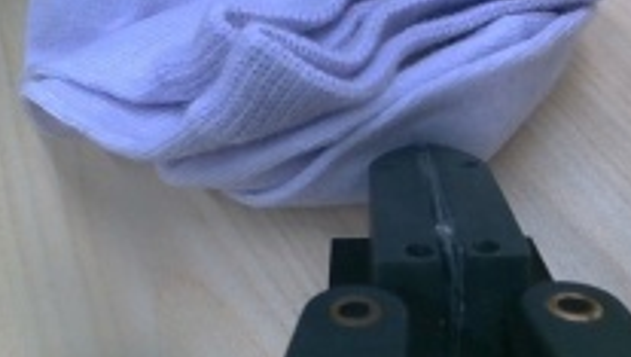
the point at [513, 340]/the point at [629, 227] closer to camera: the point at [513, 340]
the point at [446, 105] vs the point at [4, 28] closest: the point at [446, 105]
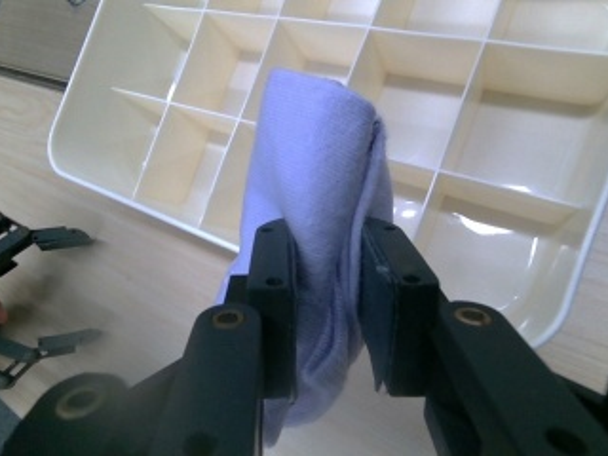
the point at [447, 31]/the point at [268, 320] closer to camera: the point at [268, 320]
the point at [525, 249] vs the point at [27, 320] closest: the point at [525, 249]
